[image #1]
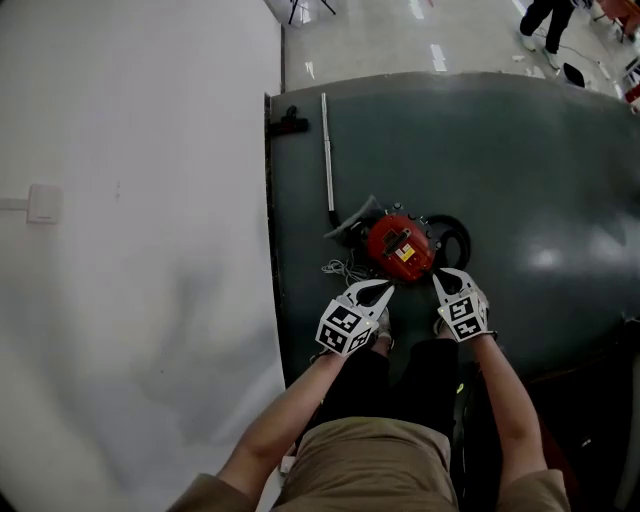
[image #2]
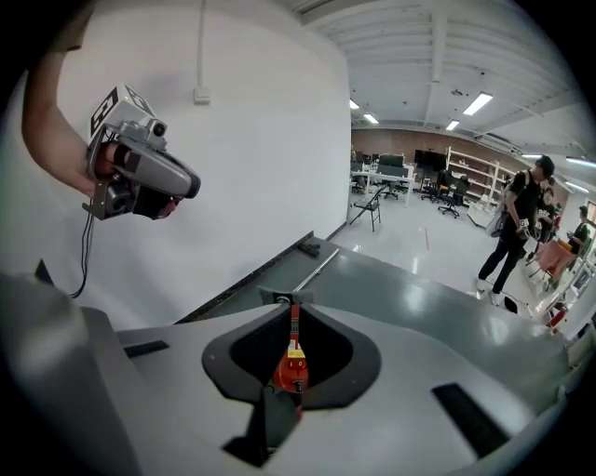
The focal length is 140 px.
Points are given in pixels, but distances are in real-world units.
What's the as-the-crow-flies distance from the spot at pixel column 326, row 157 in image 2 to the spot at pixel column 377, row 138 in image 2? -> The estimated distance from the spot at pixel column 377, row 138 in image 2 to the spot at pixel column 326, row 157 in image 2 is 487.4 cm.
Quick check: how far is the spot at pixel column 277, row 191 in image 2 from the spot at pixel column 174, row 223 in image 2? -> The 3D distance between the spot at pixel column 277, row 191 in image 2 and the spot at pixel column 174, row 223 in image 2 comes to 76.1 cm.
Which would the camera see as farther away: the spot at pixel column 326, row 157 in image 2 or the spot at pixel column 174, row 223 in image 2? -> From the camera's viewpoint, the farther of the spot at pixel column 326, row 157 in image 2 and the spot at pixel column 174, row 223 in image 2 is the spot at pixel column 326, row 157 in image 2.
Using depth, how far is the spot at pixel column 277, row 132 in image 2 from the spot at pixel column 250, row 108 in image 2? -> The spot at pixel column 277, row 132 in image 2 and the spot at pixel column 250, row 108 in image 2 are 26.5 cm apart.
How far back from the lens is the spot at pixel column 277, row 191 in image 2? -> Judging by eye, the spot at pixel column 277, row 191 in image 2 is 110.8 cm from the camera.
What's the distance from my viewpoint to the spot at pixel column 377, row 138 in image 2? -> Relative to the camera, the spot at pixel column 377, row 138 in image 2 sits at a depth of 434.5 cm.
